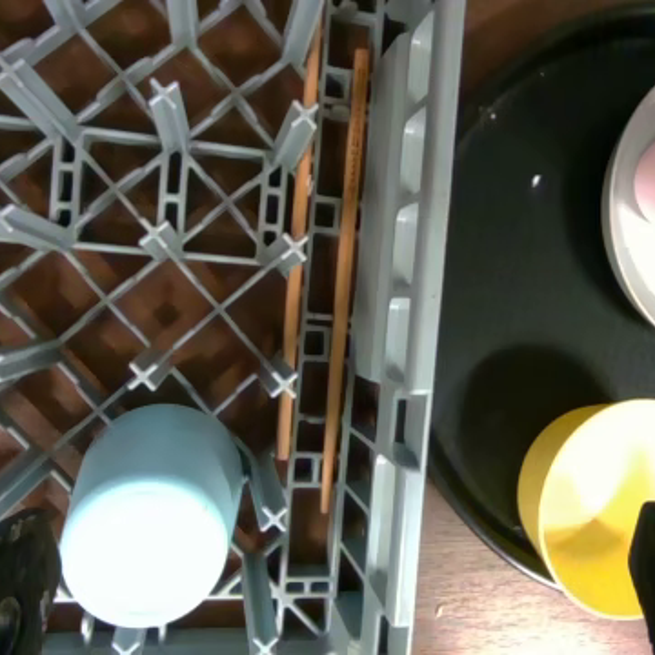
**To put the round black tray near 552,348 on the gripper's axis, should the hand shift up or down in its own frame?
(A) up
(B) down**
(B)

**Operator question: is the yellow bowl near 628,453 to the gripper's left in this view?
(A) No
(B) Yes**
(A)

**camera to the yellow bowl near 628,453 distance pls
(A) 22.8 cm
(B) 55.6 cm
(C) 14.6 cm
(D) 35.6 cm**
(D)

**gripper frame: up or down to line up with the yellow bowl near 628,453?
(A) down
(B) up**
(A)

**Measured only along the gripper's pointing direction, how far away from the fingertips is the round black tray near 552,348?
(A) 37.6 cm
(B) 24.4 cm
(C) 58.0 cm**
(B)

